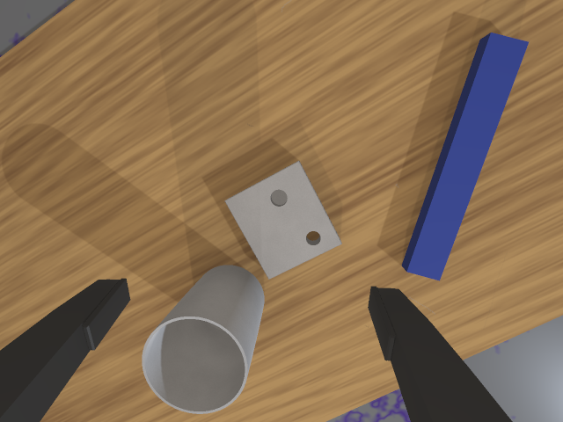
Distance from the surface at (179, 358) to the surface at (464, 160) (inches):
9.0 inches
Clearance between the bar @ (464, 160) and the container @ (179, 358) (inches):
4.2 inches
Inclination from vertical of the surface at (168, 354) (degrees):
1 degree
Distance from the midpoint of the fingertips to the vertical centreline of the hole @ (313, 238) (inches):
1.1 inches
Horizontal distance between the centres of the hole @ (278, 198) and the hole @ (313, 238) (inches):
1.5 inches
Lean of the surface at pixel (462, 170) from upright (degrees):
90 degrees
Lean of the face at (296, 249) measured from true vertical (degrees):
90 degrees
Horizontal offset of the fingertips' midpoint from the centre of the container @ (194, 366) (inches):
3.0 inches
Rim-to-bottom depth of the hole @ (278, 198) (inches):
0.3 inches
